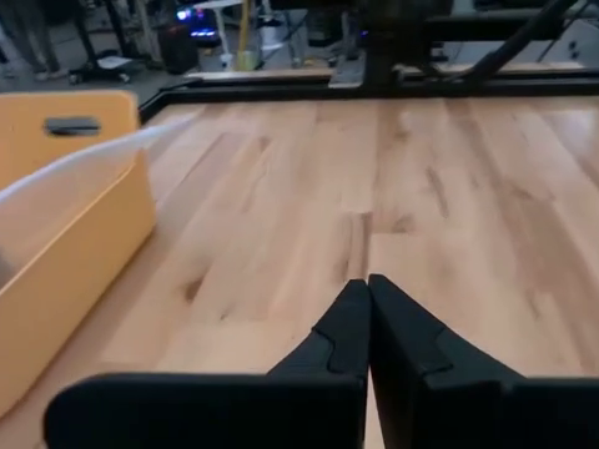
Order the spot at pixel (82, 140) and the spot at pixel (285, 366) by distance to the camera: which is closest?
(A) the spot at pixel (285, 366)
(B) the spot at pixel (82, 140)
(A) the spot at pixel (285, 366)
checking depth order, the spot at pixel (241, 303) or the spot at pixel (15, 77) nearer the camera?
(A) the spot at pixel (241, 303)
(B) the spot at pixel (15, 77)
(A) the spot at pixel (241, 303)
The spot at pixel (447, 240) closer than 80 cm to the lens?
(A) No
(B) Yes
(B) Yes
